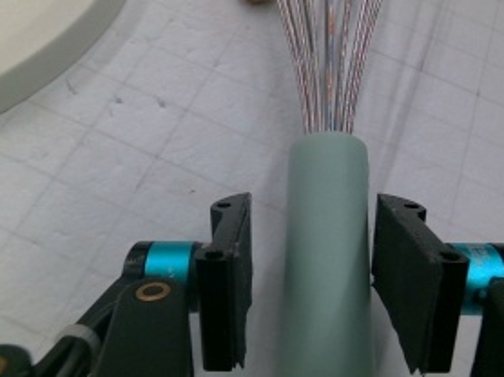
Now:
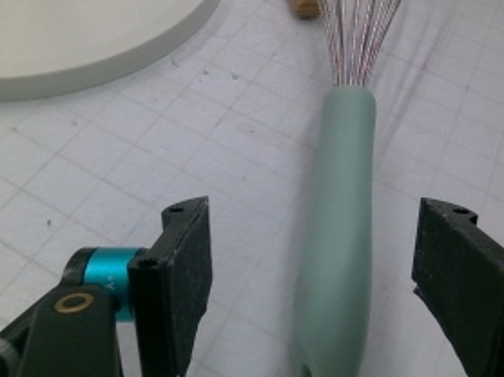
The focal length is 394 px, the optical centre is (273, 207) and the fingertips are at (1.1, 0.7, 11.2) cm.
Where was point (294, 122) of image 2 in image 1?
[251, 170]
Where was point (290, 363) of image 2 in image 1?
out of view
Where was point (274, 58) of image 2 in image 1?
[217, 70]
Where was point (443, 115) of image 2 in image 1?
[451, 137]
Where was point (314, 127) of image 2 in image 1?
[280, 178]
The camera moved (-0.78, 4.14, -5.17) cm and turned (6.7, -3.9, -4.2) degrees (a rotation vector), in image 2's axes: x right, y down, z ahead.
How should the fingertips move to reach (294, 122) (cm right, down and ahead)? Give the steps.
Same point in image 1: (251, 170)
Lens distortion: small
Without the rotation = (251, 170) rotated by (-6.7, 3.9, 4.2) degrees = (279, 216)
Disparity in y = 216 - 122 = 94 px
Pixels from centre = 216 - 207 = 9 px
Depth = (focal length × move down - pixels from centre × move ahead) / disparity = (394 × 4.14 - 9 × (-5.17)) / 94 = (1631.16 - (-46.53)) / 94 = 1677.69 / 94 = 17.8 cm
Right of the camera = (x - centre x) × depth / focal length = (294 - 273) × 17.8 / 394 = 0.9 cm
Down from the camera = (y - centre y) × depth / focal length = (122 - 207) × 17.8 / 394 = -3.8 cm
Offset = (right, down, depth) - fingertips = (0.9, -3.8, 17.8) - (1.1, 0.7, 11.2) = (-0.2, -4.5, 6.6) cm
Between the fingers? no
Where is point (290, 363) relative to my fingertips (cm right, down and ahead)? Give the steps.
Same point in image 1: out of view, so can't triangulate
Estimated depth ≈ 12.9 cm
Right of the camera = (x - centre x) × depth / focal length = (290 - 273) × 12.9 / 394 = 0.6 cm
Down from the camera = (y - centre y) × depth / focal length = (363 - 207) × 12.9 / 394 = 5.1 cm
Offset = (right, down, depth) - fingertips = (0.6, 5.1, 12.9) - (1.1, 0.7, 11.2) = (-0.5, 4.4, 1.7) cm
Between the fingers? no
